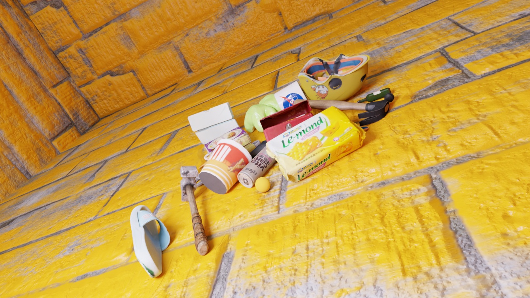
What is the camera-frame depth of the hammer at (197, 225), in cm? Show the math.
Edges: (187, 166), (199, 254)
Real size parallel to the image plane ≈ 23.5 cm
Apparent size = √((199 − 187)² + (254 − 166)²) = 89 px
Focal length ≈ 380 px
Distance from the camera = focal length × real size ÷ apparent size = 380 × 23.5 ÷ 89 = 100.3 cm
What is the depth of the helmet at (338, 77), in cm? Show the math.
Edges: (298, 75), (366, 77)
Real size parallel to the image plane ≈ 22.9 cm
Apparent size = √((366 − 298)² + (77 − 75)²) = 68 px
Distance from the camera = focal length × real size ÷ apparent size = 380 × 22.9 ÷ 68 = 128.0 cm
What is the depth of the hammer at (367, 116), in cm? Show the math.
Edges: (309, 104), (394, 97)
Real size parallel to the image plane ≈ 25.7 cm
Apparent size = √((394 − 309)² + (104 − 97)²) = 85 px
Distance from the camera = focal length × real size ÷ apparent size = 380 × 25.7 ÷ 85 = 114.9 cm
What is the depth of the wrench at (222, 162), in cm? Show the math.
Edges: (240, 144), (209, 189)
Real size parallel to the image plane ≈ 18.1 cm
Apparent size = √((240 − 209)² + (189 − 144)²) = 55 px
Distance from the camera = focal length × real size ÷ apparent size = 380 × 18.1 ÷ 55 = 125.1 cm
